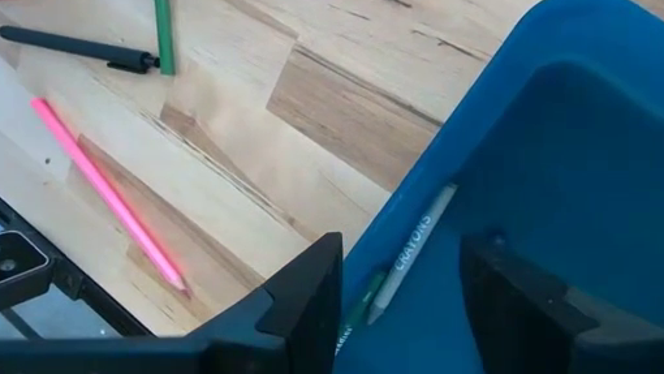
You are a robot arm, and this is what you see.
Q: What is the range offset of the crayon at (406, 258) behind the point at (595, 237) in inches?
A: 1.3 inches
